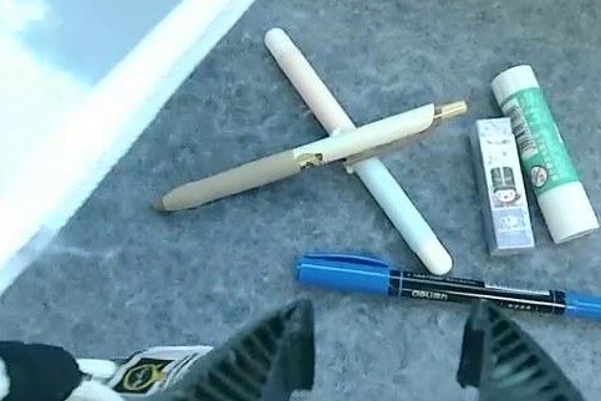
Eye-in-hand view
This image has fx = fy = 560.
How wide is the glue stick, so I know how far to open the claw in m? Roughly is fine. 0.02
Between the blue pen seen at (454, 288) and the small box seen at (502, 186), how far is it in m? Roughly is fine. 0.05
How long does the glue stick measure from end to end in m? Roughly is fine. 0.08
